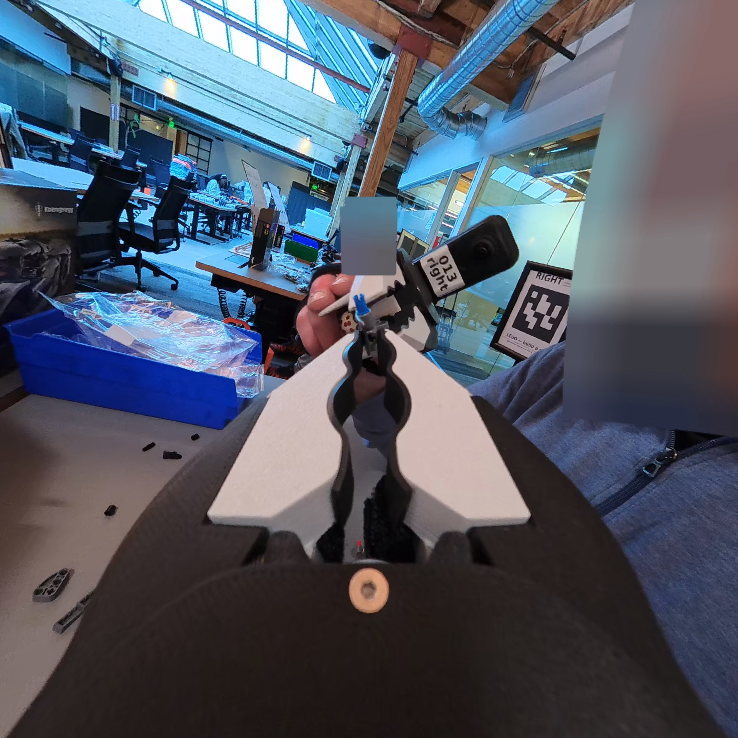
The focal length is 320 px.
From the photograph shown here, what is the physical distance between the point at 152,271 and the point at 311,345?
158.10 inches

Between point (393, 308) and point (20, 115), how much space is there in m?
8.19

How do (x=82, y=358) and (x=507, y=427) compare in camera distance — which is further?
(x=82, y=358)

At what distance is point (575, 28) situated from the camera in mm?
2701

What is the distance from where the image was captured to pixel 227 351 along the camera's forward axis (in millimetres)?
557

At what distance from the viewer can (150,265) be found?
309.1 centimetres

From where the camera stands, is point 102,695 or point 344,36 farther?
point 344,36

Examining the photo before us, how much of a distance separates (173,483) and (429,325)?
22.4 centimetres

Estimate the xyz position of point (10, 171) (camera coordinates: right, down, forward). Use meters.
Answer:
(-0.514, -0.283, 0.464)

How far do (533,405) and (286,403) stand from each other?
1.326 ft

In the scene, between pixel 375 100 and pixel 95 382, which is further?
pixel 375 100

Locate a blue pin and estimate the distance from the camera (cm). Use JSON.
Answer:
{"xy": [360, 305], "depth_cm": 14.8}

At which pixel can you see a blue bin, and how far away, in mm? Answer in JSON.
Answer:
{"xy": [124, 382], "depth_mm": 457}

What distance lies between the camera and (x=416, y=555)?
14.86 inches

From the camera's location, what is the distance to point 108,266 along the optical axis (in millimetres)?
2236

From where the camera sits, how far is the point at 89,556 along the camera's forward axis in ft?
1.00

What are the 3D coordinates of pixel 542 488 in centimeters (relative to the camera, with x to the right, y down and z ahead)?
(3.7, 2.5, 6.8)

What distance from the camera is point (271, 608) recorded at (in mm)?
48

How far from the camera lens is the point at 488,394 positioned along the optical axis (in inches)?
18.88
